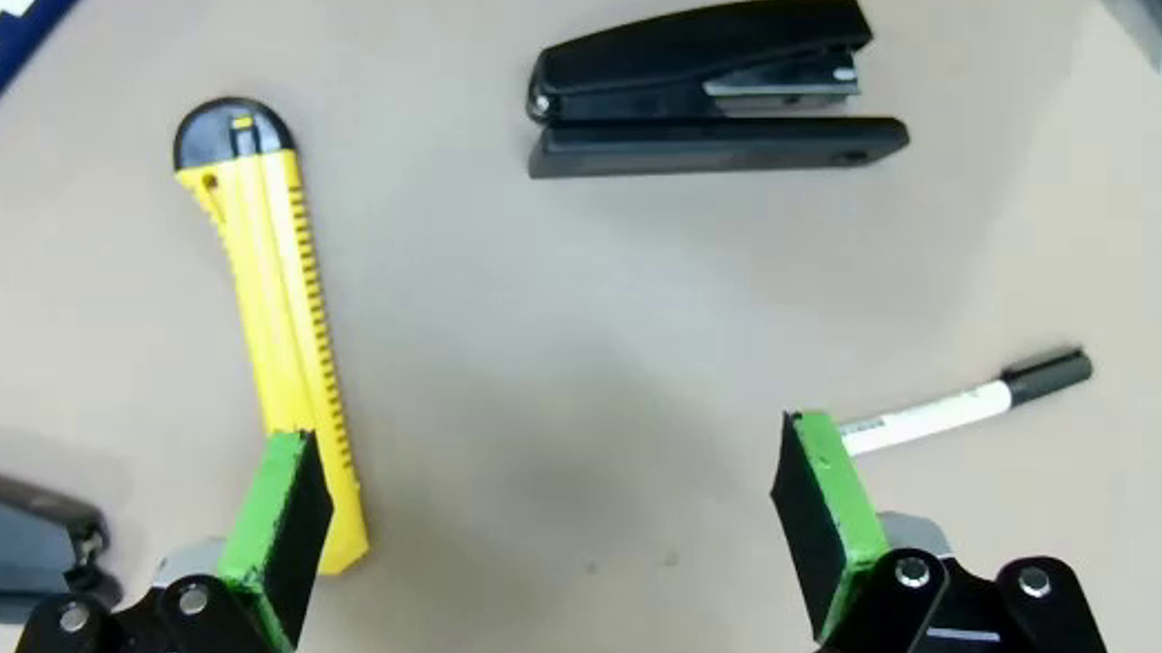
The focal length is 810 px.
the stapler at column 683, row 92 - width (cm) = 5.1
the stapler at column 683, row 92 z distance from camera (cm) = 23.7
